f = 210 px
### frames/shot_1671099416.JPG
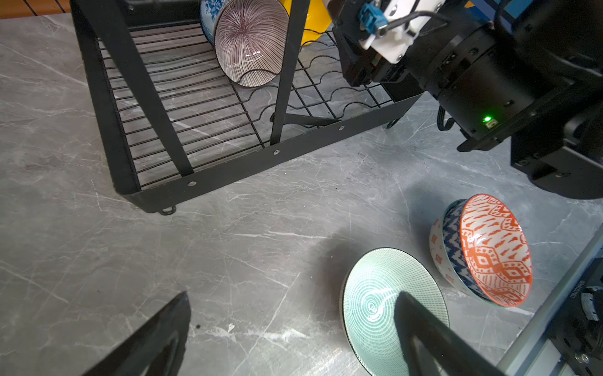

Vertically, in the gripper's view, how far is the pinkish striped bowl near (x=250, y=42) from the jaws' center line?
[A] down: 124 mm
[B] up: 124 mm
B
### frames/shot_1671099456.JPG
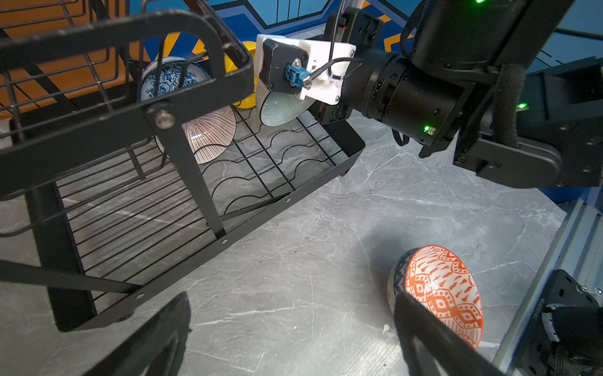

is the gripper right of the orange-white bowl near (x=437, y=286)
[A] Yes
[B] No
B
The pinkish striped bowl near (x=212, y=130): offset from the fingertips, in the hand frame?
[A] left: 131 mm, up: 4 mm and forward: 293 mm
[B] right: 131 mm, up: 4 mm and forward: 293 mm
A
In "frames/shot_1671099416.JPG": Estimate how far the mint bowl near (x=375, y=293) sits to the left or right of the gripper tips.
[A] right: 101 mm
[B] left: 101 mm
A
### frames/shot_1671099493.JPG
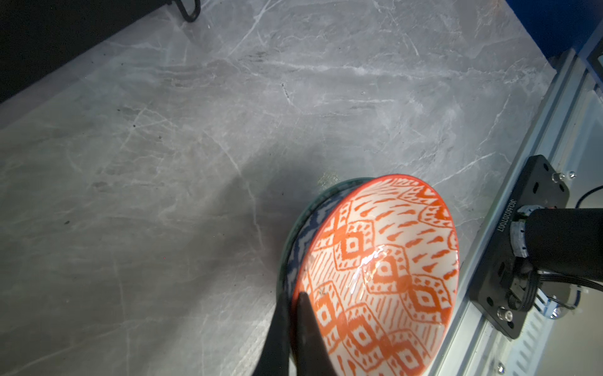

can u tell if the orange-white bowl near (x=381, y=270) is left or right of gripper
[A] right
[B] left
A
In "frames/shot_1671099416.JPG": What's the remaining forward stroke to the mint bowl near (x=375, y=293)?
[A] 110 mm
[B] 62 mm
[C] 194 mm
A
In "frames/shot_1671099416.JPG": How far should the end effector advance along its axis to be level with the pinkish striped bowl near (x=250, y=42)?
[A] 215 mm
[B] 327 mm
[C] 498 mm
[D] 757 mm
B
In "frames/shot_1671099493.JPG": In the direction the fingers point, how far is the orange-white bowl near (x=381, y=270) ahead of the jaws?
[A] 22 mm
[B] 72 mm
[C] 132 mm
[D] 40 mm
D
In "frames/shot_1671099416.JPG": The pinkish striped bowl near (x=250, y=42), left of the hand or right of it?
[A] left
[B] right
A
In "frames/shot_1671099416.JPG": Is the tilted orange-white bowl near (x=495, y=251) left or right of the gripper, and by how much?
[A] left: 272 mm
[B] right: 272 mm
B
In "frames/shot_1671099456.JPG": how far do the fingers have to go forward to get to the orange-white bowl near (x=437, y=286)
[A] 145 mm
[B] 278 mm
A
